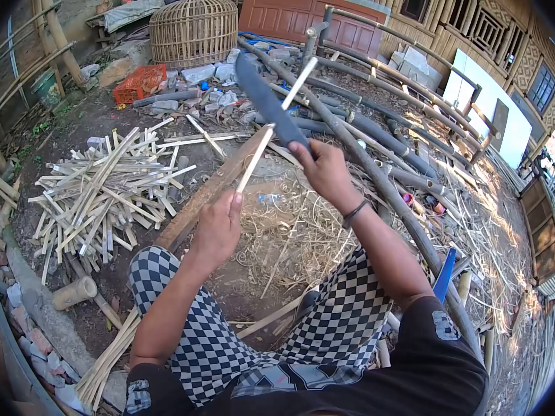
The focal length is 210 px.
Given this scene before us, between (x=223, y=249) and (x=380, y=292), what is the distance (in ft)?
1.06

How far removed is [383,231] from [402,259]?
0.06m

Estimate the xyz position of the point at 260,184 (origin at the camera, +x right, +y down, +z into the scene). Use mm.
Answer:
(-70, -100, 900)

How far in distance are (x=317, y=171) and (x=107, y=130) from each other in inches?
53.08

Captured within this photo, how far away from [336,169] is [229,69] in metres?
1.56

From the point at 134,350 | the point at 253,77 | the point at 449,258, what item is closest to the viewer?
the point at 134,350

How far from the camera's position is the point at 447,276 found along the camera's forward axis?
0.66 m

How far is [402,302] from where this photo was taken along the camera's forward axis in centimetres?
32.3

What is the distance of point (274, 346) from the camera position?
0.59 m

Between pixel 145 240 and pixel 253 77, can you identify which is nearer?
pixel 145 240

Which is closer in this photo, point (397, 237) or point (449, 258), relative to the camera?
point (397, 237)

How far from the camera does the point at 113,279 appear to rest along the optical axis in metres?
0.61

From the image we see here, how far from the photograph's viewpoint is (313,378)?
0.26m

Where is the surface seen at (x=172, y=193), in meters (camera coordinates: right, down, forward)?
(-0.427, -0.057, 0.790)

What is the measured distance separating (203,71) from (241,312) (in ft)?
5.55

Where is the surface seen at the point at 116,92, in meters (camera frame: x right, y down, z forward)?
(-1.164, -0.835, 1.040)

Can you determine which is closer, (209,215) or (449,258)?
(209,215)

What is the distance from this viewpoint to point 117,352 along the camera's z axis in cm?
41.3

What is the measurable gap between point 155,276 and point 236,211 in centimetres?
21.1

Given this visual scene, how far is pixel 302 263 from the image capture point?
29.16 inches

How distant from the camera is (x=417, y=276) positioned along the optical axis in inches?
12.30

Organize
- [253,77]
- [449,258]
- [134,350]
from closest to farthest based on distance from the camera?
[134,350] → [449,258] → [253,77]

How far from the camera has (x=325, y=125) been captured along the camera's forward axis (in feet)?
3.70
